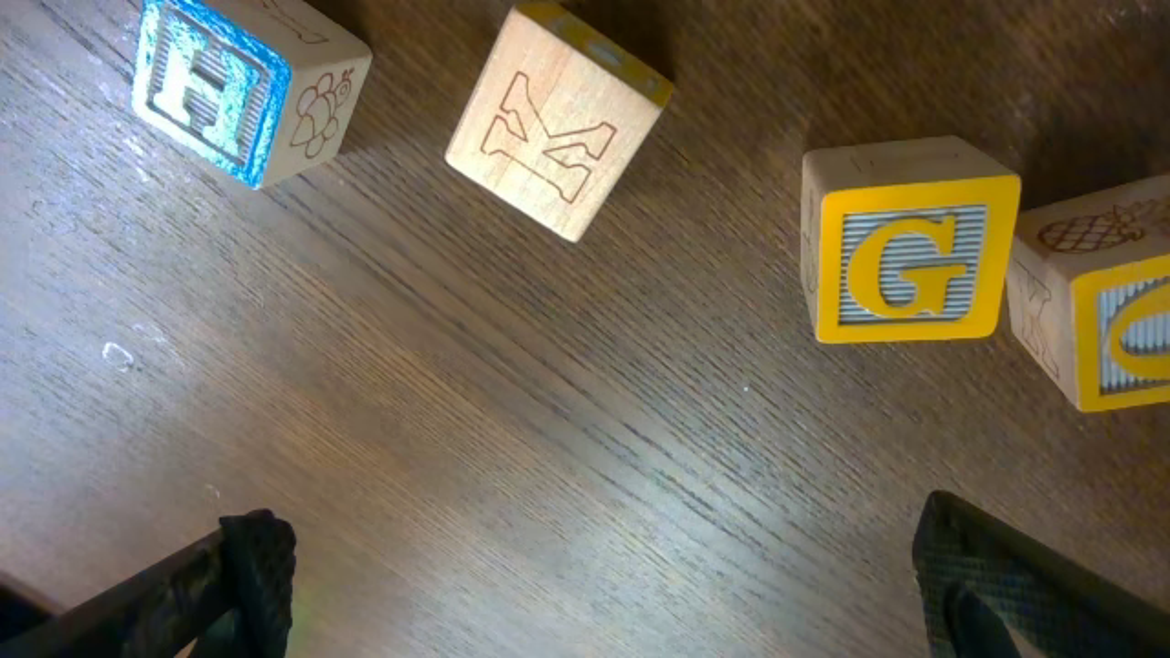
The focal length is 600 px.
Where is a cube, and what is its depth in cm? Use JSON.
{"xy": [907, 201], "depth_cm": 10.0}
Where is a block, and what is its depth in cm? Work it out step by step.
Pixel: (567, 103)
Opposite edges: (483, 72), (626, 163)
Size in pixels = √((626 - 483)² + (163 - 72)²) = 169 px
True size ≈ 3.0 cm
Depth = focal length · true size / size in pixels = 600 · 3.0 / 169 = 10.7 cm
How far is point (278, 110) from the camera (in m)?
0.115
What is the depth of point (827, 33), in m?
0.115
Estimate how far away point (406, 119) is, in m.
0.141
